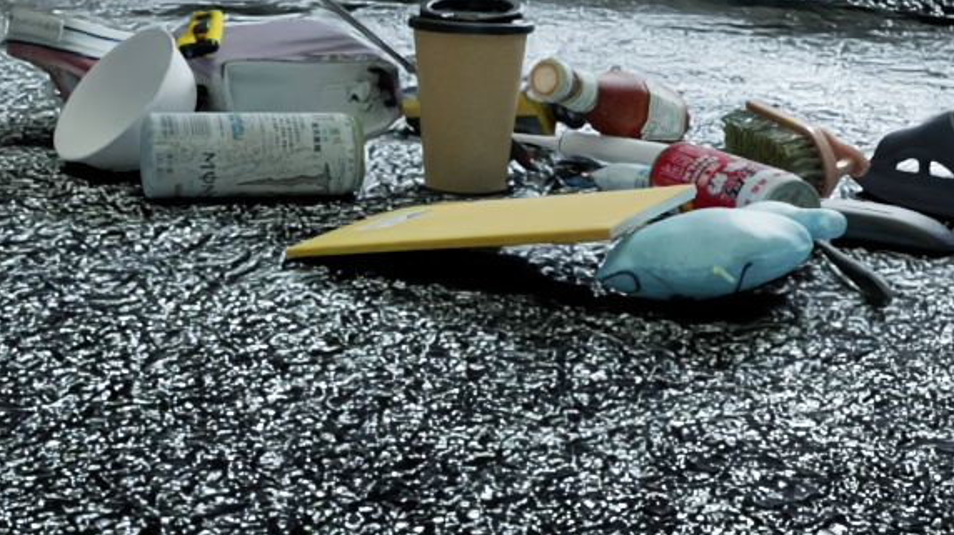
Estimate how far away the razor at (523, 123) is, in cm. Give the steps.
Opposite edges: (402, 112), (585, 120)
True size across the view ≈ 16.2 cm
Size in the image = √((585 − 402)² + (120 − 112)²) = 183 px
Focal length ≈ 1530 px
Depth = focal length × true size / size in the image = 1530 × 16.2 / 183 = 135.4 cm
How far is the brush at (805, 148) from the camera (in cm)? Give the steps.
Opposite edges: (729, 112), (861, 175)
True size across the view ≈ 11.4 cm
Size in the image = √((861 − 729)² + (175 − 112)²) = 146 px
Depth = focal length × true size / size in the image = 1530 × 11.4 / 146 = 119.5 cm
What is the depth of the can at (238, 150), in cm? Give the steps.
Opposite edges: (140, 156), (364, 156)
True size across the view ≈ 15.4 cm
Size in the image = 364 − 140 = 224 px
Depth = focal length × true size / size in the image = 1530 × 15.4 / 224 = 105.2 cm
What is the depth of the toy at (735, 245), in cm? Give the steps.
Opposite edges: (604, 258), (840, 236)
True size across the view ≈ 13.4 cm
Size in the image = √((840 − 604)² + (258 − 236)²) = 237 px
Depth = focal length × true size / size in the image = 1530 × 13.4 / 237 = 86.5 cm
